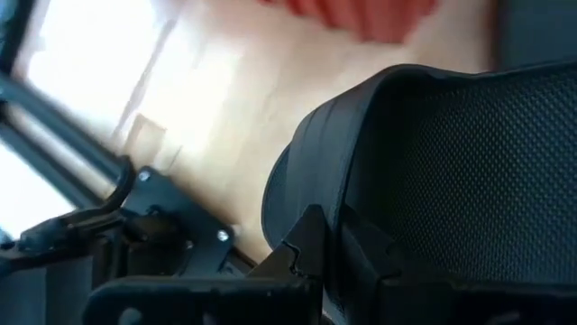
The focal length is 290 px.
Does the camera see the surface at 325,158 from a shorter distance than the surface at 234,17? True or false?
True.
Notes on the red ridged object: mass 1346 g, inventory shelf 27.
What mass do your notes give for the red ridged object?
The notes give its mass as 1346 g.
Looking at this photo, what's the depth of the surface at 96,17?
Roughly 34.1 cm.
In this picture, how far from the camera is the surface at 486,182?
Roughly 13.3 cm.
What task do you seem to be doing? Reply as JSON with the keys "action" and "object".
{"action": "grasping or handling", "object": "black item with a curved rim and textured surface"}
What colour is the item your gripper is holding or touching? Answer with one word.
Black
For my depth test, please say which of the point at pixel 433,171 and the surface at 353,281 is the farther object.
The point at pixel 433,171.
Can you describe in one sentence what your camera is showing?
A black item with a curved rim and a finely textured surface is close to the camera at my gripper, above a light brown wood-like surface with a blurry red ridged object in the background.
